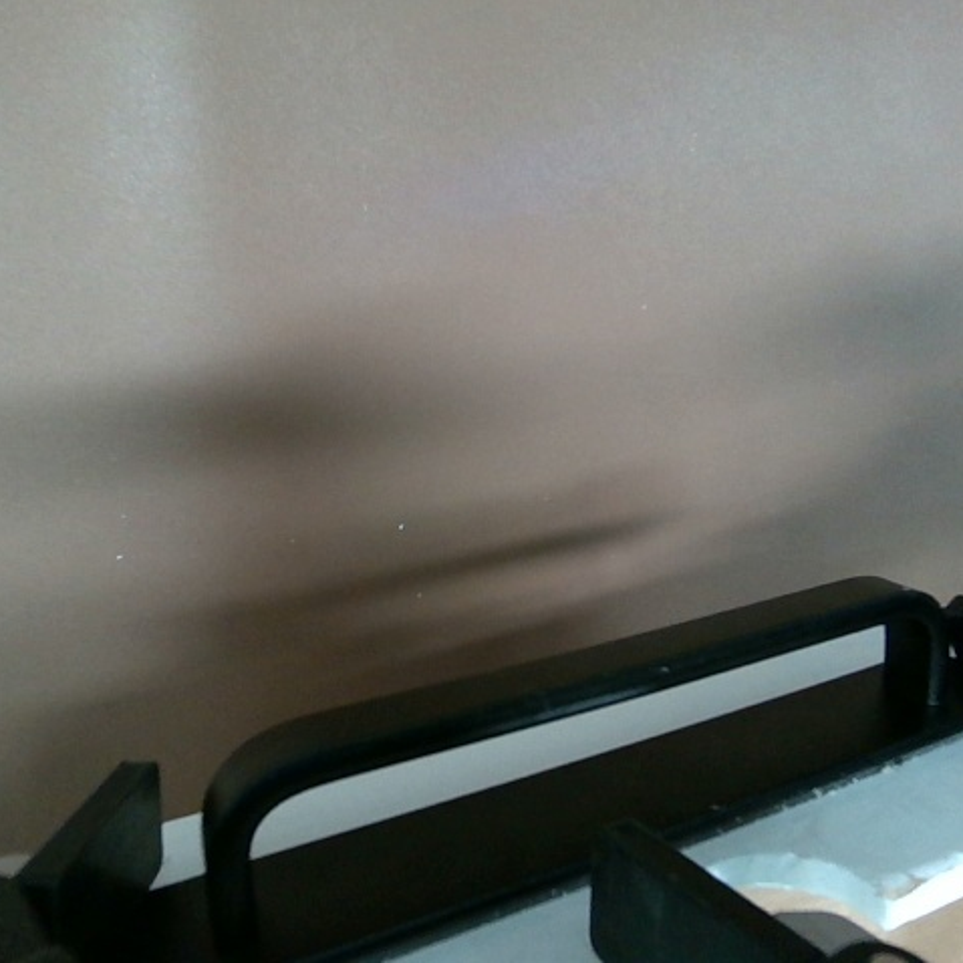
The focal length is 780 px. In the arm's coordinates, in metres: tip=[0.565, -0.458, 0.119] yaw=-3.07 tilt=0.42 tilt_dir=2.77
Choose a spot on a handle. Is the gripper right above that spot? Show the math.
Handle: pixel (299, 756)
Going straight down, the gripper lands at: (395, 781)
Error right in the picture ≈ -0.021 m
Error up in the picture ≈ 0.017 m
Picture right, in the arm's axes = (cos(yaw), sin(yaw)) = (cos(-3.07), sin(-3.07)) = (-0.997, -0.072)
Picture up, in the arm's axes = (-sin(yaw), cos(yaw)) = (0.072, -0.997)
Move = error right · picture right + error up · picture up = -0.021 · (-0.997, -0.072) + 0.017 · (0.072, -0.997) = (0.022, -0.015) m
Target = tip + move = (0.565, -0.458) + (0.022, -0.015) = (0.587, -0.473) m
Length of the move = √(0.022² + (-0.015)²) = 0.027 m
Lined up (within 0.02 m)? 0.027 ≥ 0.02, so no
